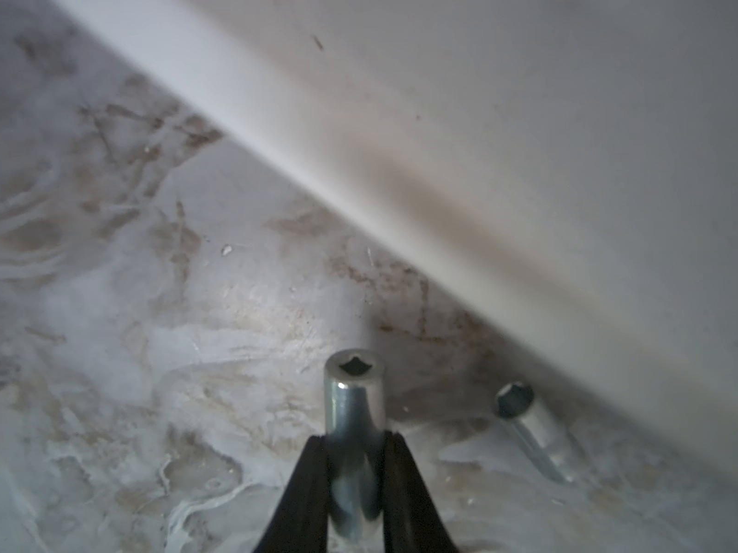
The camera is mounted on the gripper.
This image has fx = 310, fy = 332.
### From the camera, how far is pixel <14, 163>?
9.8 cm

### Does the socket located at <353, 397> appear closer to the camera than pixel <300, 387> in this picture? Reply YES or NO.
YES

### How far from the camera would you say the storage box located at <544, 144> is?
7.8 cm

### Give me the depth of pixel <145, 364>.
11.3 cm

